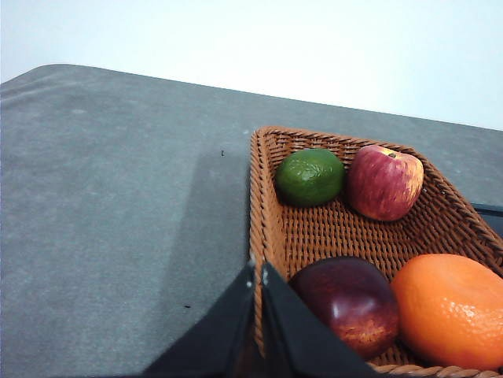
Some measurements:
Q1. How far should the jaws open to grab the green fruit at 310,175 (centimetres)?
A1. 7.0 centimetres.

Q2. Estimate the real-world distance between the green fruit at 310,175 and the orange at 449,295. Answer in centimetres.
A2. 16.1 centimetres.

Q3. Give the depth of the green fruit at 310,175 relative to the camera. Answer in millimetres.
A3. 337 millimetres.

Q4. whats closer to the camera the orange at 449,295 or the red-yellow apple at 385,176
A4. The orange.

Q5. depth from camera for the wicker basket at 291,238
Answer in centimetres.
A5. 32.2 centimetres.

